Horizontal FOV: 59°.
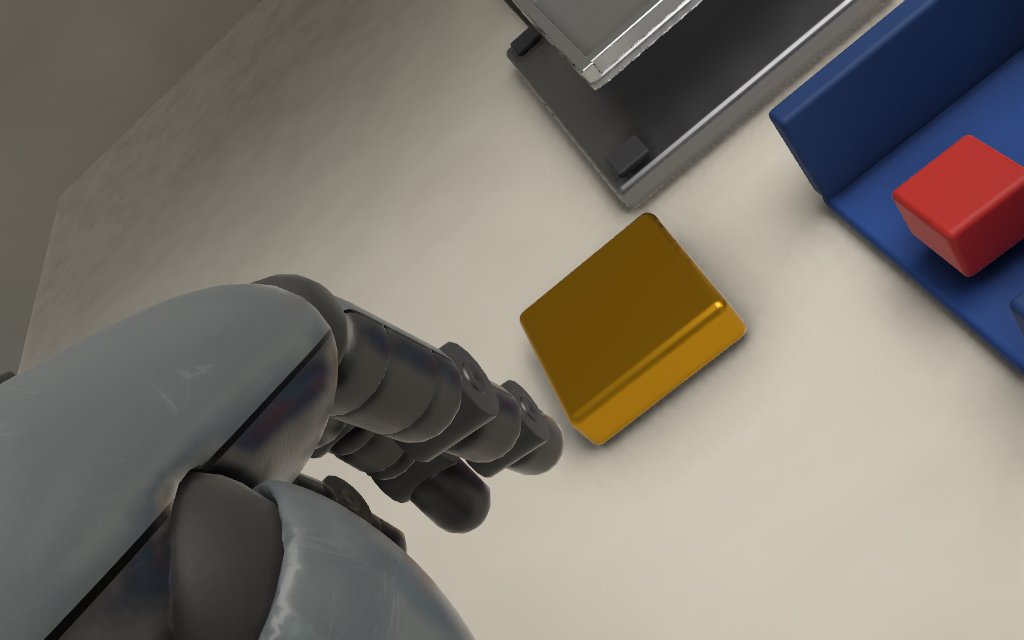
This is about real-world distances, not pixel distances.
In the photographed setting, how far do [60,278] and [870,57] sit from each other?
44.24 inches

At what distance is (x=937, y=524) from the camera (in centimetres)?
35.2

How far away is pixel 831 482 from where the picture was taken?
38.8 centimetres

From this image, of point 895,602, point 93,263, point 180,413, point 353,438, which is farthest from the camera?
point 93,263

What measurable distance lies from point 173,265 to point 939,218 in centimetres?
83.7

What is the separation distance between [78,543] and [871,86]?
0.43m

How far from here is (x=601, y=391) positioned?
0.46 metres

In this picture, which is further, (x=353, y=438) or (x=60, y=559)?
(x=353, y=438)

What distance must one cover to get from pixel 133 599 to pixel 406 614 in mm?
27

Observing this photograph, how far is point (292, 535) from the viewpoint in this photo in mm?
86

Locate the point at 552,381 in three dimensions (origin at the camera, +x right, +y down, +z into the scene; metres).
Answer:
(0.022, 0.033, 0.485)

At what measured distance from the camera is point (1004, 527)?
13.26 inches

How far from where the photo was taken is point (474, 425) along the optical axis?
174 millimetres

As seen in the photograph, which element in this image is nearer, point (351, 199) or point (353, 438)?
point (353, 438)

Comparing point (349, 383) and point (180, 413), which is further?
point (349, 383)

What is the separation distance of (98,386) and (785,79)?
0.52m

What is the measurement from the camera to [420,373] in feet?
0.52

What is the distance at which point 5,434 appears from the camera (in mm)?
75

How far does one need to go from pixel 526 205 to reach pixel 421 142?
0.19 metres

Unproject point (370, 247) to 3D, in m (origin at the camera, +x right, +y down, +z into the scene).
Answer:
(-0.117, -0.060, 0.752)

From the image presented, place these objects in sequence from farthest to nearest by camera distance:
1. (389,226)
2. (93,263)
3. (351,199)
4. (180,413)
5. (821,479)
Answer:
(93,263)
(351,199)
(389,226)
(821,479)
(180,413)

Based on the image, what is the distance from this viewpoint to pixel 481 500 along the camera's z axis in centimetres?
21.4

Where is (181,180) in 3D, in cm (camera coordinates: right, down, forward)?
(-41.7, -17.6, 115.0)
